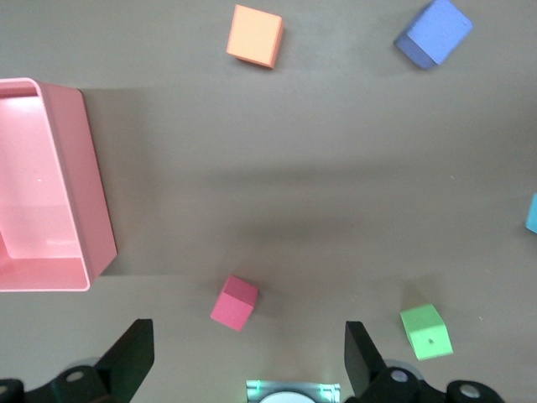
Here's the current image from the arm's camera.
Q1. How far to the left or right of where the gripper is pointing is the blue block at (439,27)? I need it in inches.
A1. right: 8.8 in

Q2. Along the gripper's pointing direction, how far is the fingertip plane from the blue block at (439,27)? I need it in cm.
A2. 26.8 cm

